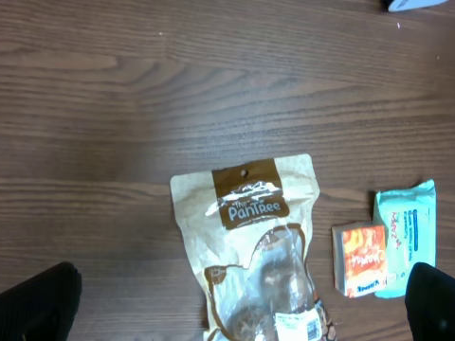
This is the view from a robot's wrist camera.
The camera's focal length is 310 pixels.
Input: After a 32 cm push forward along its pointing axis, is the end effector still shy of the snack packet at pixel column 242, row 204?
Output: nope
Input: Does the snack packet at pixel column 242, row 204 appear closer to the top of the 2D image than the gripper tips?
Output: yep
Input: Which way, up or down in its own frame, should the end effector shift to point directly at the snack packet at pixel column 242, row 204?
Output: down
